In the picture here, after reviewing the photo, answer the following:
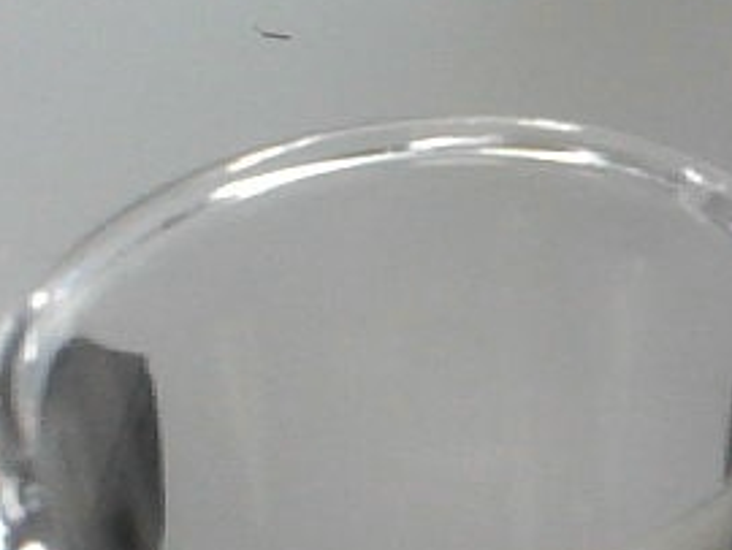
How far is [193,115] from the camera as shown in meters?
1.96

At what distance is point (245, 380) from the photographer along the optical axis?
0.389 feet

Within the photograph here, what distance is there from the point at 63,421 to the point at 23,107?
197.2 centimetres

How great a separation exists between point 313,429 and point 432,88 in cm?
189.2

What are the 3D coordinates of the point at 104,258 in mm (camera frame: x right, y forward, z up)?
(-22, 116, 2)

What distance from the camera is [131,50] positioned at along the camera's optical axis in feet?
6.89

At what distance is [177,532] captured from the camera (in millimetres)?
114

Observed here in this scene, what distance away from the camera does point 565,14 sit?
2.12 metres

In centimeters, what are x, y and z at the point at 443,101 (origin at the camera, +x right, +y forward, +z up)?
(11.3, 195.5, 25.4)

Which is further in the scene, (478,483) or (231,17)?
(231,17)

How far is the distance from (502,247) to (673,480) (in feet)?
0.08

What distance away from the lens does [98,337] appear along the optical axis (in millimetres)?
111

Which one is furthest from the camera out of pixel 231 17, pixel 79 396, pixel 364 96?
pixel 231 17

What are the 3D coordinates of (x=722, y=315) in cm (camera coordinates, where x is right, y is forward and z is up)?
(3.0, 11.3, -0.3)

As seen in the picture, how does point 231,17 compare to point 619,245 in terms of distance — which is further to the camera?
point 231,17

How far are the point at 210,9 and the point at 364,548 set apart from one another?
2135 mm

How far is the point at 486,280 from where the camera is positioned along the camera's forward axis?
0.12 meters

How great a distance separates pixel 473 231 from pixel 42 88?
1988mm

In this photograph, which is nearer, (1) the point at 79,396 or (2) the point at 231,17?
(1) the point at 79,396

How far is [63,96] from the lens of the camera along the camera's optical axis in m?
2.02

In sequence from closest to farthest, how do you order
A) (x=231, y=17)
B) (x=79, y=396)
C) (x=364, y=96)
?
(x=79, y=396) < (x=364, y=96) < (x=231, y=17)

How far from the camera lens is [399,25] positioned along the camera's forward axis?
2.12 meters
